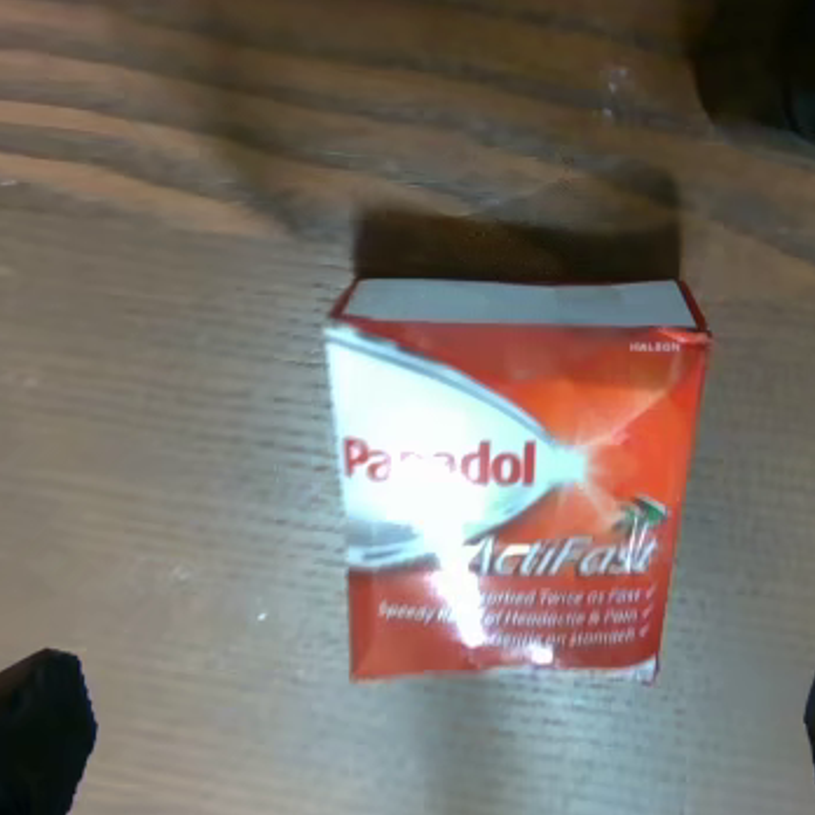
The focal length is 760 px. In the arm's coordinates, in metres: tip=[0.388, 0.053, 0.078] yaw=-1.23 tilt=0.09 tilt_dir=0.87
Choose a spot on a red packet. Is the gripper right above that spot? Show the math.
Red packet: pixel (514, 389)
Spot straight below the gripper: (438, 487)
Offset right in the image ≈ 0.013 m
Offset up in the image ≈ 0.020 m
Image right, in the arm's axes = (cos(yaw), sin(yaw)) = (cos(-1.23), sin(-1.23)) = (0.334, -0.942)
Image up, in the arm's axes = (-sin(yaw), cos(yaw)) = (0.942, 0.334)
Move = offset right × image right + offset up × image up = 0.013 × (0.334, -0.942) + 0.020 × (0.942, 0.334) = (0.023, -0.006) m
Goal = tip + move = (0.388, 0.053) + (0.023, -0.006) = (0.411, 0.047) m
Distance to move = √(0.023² + (-0.006)²) = 0.024 m
Lined up (within 0.02 m)? 0.024 ≥ 0.02, so no
